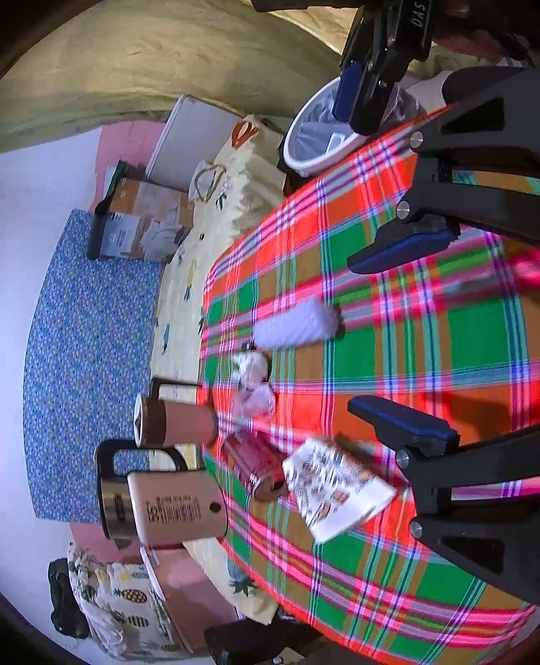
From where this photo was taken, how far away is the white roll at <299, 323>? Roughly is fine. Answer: 23 cm.
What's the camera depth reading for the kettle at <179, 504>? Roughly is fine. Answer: Close to 31 cm.
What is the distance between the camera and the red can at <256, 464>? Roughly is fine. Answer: 23 cm from the camera.
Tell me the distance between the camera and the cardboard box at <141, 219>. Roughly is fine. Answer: 107 cm or so.
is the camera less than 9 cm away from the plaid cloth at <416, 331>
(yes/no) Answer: No.
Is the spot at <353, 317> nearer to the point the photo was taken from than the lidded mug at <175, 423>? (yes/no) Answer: Yes.
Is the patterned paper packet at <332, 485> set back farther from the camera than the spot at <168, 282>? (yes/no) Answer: No.
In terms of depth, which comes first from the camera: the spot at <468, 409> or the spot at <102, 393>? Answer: The spot at <468, 409> is the nearer one.
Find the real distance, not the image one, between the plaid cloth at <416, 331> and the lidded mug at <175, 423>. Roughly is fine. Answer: 36 cm or so.
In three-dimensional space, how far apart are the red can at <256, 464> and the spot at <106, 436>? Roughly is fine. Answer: ~133 cm
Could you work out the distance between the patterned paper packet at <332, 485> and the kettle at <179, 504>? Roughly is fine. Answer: Estimated: 29 cm.
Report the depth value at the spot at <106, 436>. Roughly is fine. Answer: Looks like 106 cm.
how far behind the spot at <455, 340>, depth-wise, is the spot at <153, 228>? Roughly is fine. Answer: Close to 101 cm.
